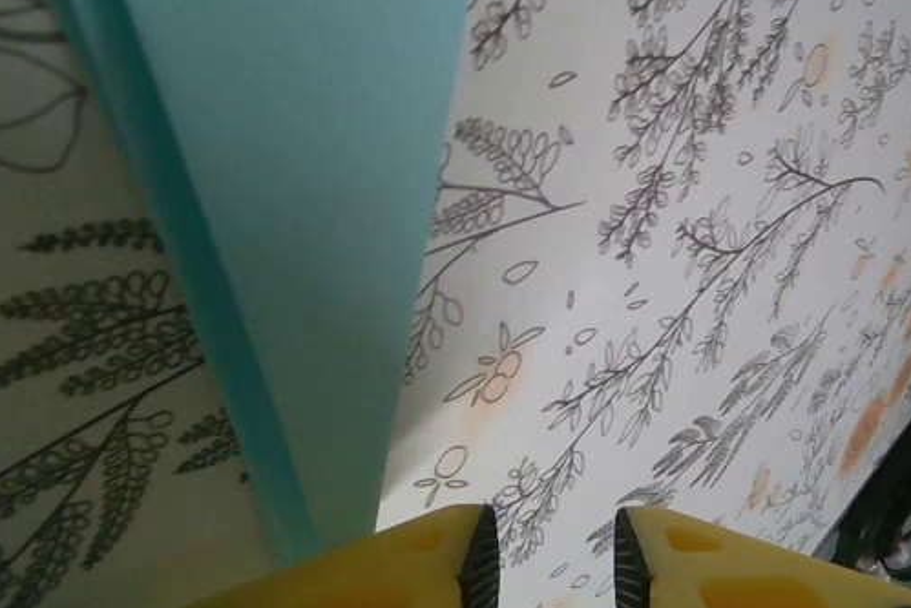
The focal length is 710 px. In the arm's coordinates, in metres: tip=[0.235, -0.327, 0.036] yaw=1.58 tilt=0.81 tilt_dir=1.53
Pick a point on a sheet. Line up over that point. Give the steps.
Sheet: at (782, 83)
Where the gripper would land: (451, 460)
Gap right in the image: about 0.086 m
Gap up in the image: about 0.042 m
Image right, in the arm's axes = (cos(yaw), sin(yaw)) = (cos(1.58), sin(1.58)) = (-0.009, 1.000)
Image up, in the arm's axes = (-sin(yaw), cos(yaw)) = (-1.000, -0.009)
Move = gap right * image right + gap up * image up = 0.086 * (-0.009, 1.000) + 0.042 * (-1.000, -0.009) = (-0.043, 0.086) m
New position = tip + move = (0.235, -0.327) + (-0.043, 0.086) = (0.192, -0.241) m
Distance to move = sqrt((-0.043)^2 + 0.086^2) = 0.096 m
Lined up already (within 0.02 m)? 0.096 >= 0.02, so no
